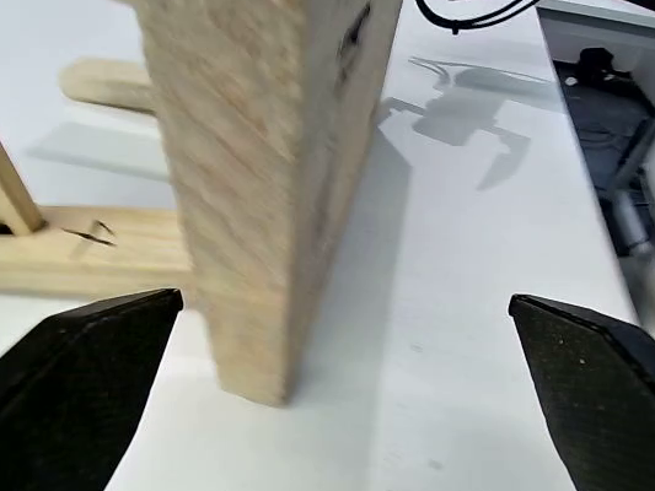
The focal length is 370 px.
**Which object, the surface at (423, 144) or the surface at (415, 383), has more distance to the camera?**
The surface at (423, 144).

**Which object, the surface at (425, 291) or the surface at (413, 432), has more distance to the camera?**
The surface at (425, 291).

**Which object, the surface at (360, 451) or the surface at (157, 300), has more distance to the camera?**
The surface at (360, 451).

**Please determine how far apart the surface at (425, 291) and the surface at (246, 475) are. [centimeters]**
I'd say 11 centimeters.

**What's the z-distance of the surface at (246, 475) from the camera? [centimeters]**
12 centimeters from the camera.

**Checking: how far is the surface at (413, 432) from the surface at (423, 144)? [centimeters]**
They're about 22 centimeters apart.

